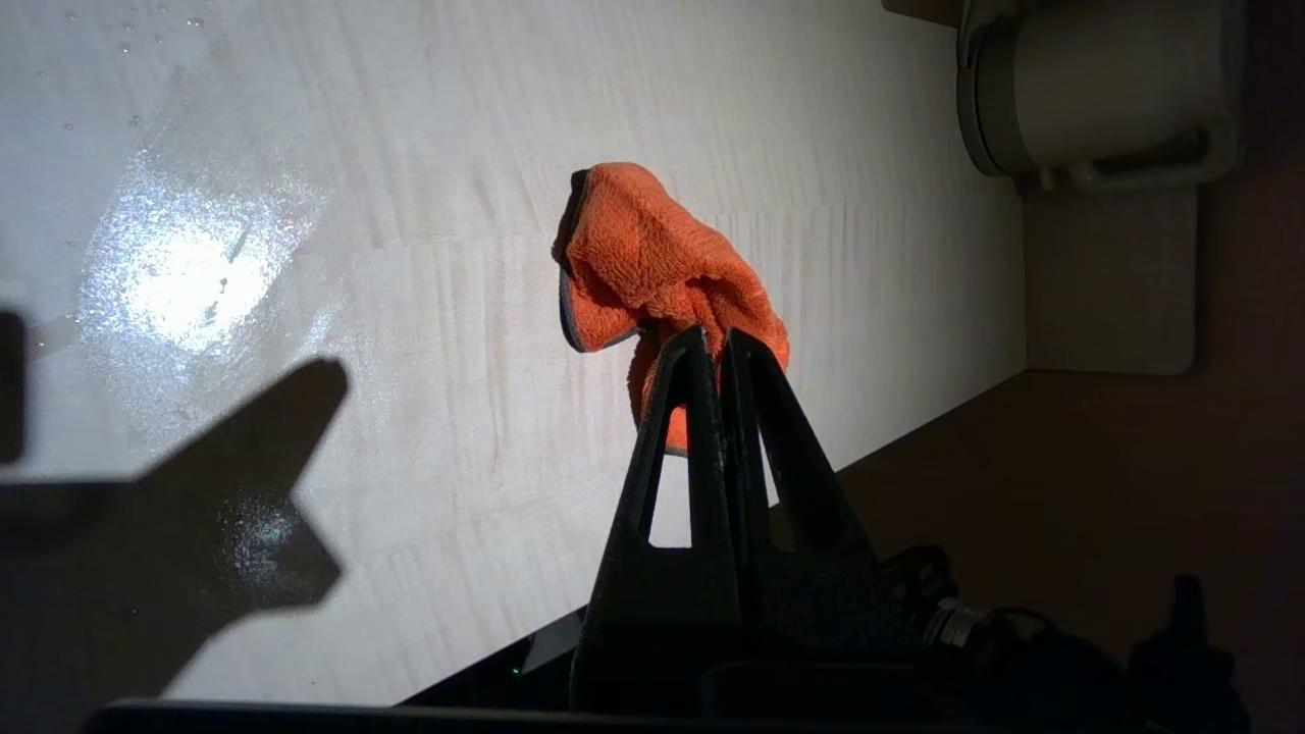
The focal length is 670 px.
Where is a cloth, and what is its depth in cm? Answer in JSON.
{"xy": [654, 255], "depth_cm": 30.7}
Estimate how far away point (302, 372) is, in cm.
26.3
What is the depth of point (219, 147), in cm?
24.1
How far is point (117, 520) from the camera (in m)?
0.23
